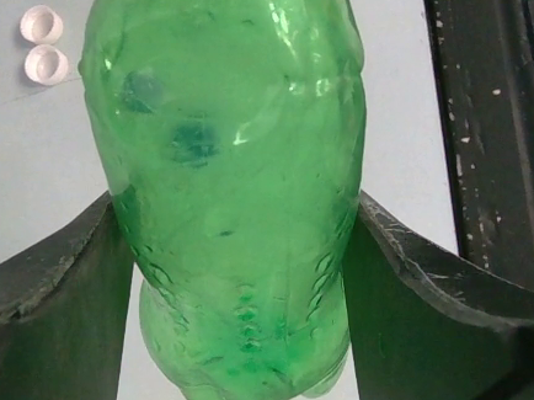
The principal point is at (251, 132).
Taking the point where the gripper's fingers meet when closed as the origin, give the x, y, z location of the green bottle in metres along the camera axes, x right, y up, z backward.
[-0.002, 0.029, 0.066]
